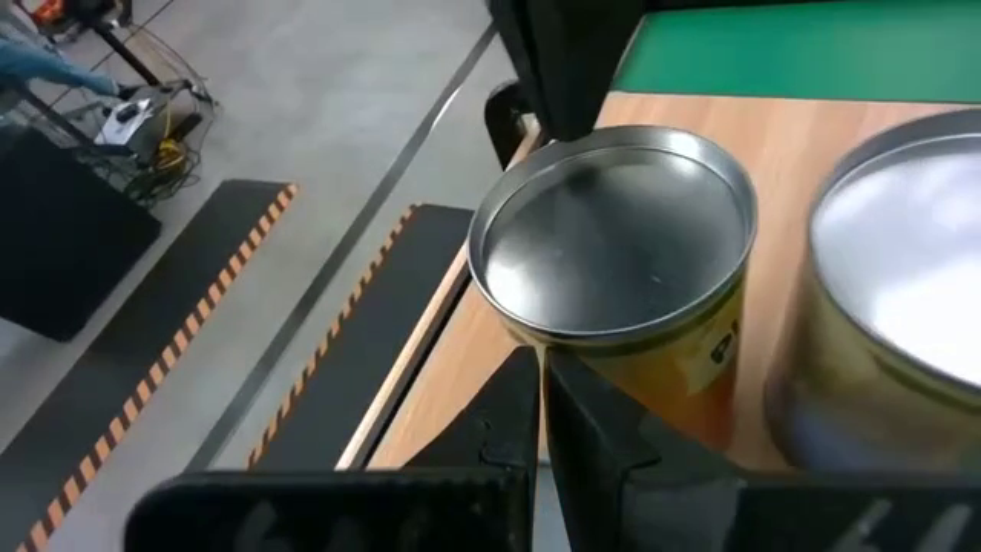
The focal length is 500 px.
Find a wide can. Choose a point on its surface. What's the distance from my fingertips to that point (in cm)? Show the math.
Where the fingertips would meet: pixel (541, 367), depth ≈ 11.0 cm
Wide can: pixel (615, 223), depth ≈ 11.2 cm
Ahead = object depth - fingertip depth = 11.2 - 11.0 = 0.2 cm
Right of the fingertips ≈ 1.7 cm
Down from the fingertips ≈ -3.2 cm
Straight-line distance = √(ahead² + right² + down²) = √(0.2² + 1.7² + (-3.2)²) = 3.6 cm
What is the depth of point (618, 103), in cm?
27.7
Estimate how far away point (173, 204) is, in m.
2.263
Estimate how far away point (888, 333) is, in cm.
8.2
